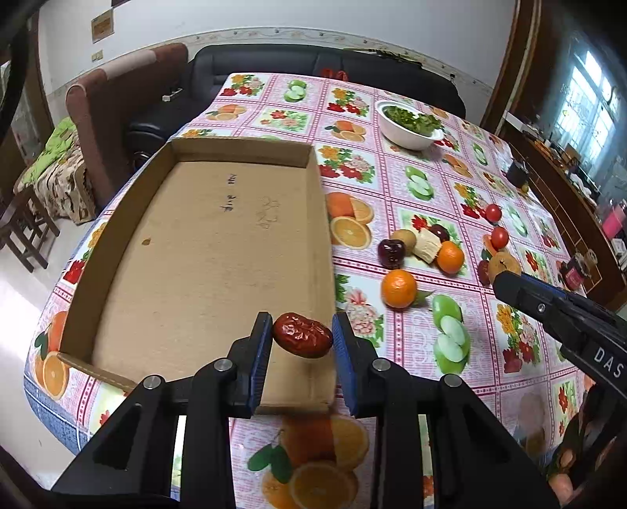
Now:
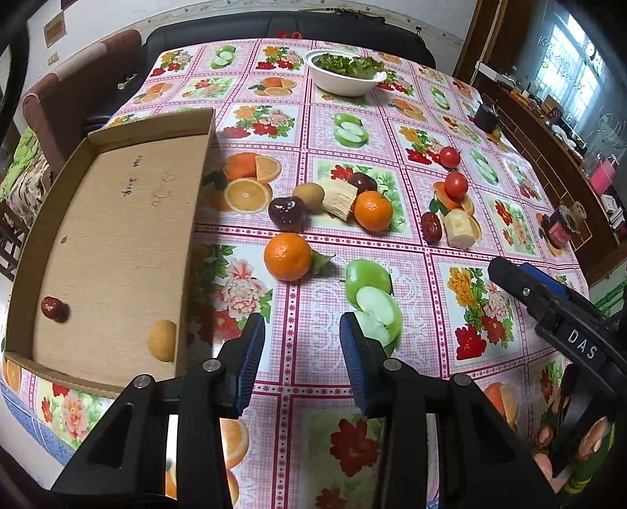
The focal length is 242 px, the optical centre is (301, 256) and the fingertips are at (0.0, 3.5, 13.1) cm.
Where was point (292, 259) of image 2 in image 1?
[407, 291]
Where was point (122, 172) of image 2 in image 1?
[214, 186]
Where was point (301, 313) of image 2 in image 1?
[405, 334]
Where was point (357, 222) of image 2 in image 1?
[438, 265]
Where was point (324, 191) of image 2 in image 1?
[416, 238]
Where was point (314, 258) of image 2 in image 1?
[416, 291]
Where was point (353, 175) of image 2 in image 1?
[432, 225]
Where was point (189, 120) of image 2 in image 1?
[284, 150]
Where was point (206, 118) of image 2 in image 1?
[303, 152]
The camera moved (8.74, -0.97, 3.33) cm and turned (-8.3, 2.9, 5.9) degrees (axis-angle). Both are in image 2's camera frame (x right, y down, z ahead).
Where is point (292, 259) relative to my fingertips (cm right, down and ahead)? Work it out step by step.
Match in image 1: (407, 291)
Lens distortion: too large to triangulate
Depth ≈ 16.2 cm
Right of the camera = (x − centre x) × depth ÷ focal length = (292 − 301) × 16.2 ÷ 242 = -0.6 cm
Down from the camera = (y − centre y) × depth ÷ focal length = (259 − 256) × 16.2 ÷ 242 = 0.2 cm
From the fingertips = (right, down, depth) − fingertips = (-0.6, 0.2, 16.2) − (0.0, 3.5, 13.1) = (-0.6, -3.3, 3.1) cm
Between the fingers? no
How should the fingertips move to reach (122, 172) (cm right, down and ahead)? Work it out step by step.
Match in image 1: (214, 186)
Lens distortion: too large to triangulate
Depth ≈ 21.8 cm
Right of the camera ≈ -21.5 cm
Down from the camera ≈ -10.1 cm
From the fingertips = (right, down, depth) − fingertips = (-21.5, -10.1, 21.8) − (0.0, 3.5, 13.1) = (-21.5, -13.6, 8.7) cm
Between the fingers? no
